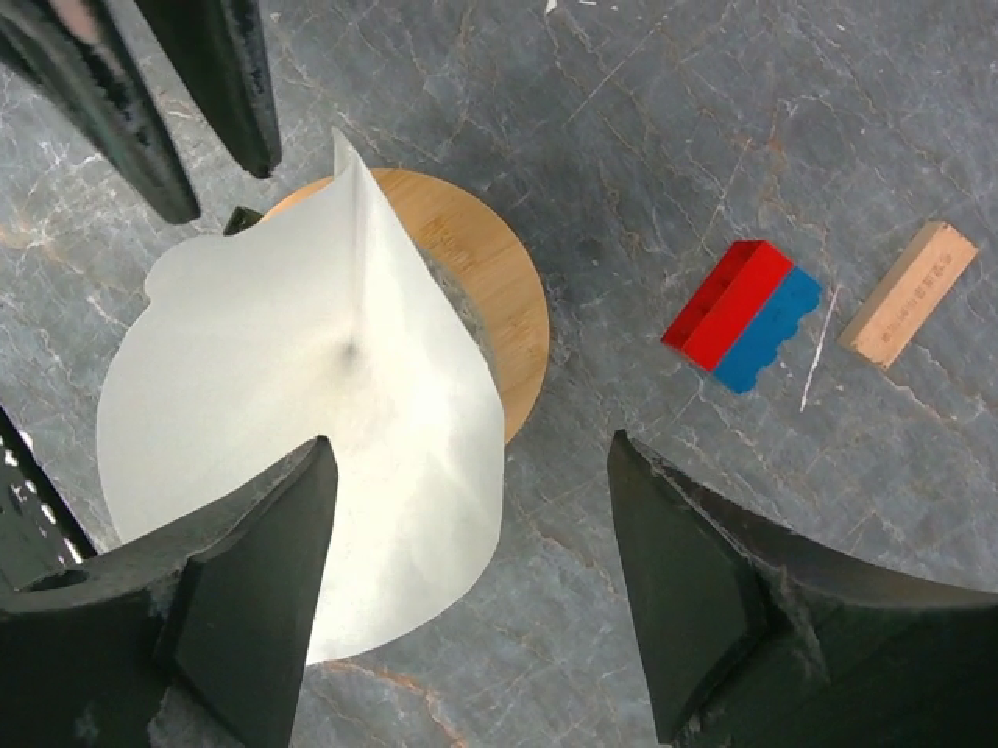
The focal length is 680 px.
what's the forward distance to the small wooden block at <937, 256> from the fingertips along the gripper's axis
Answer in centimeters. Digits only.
17.5
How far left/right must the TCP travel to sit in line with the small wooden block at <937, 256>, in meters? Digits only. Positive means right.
0.230
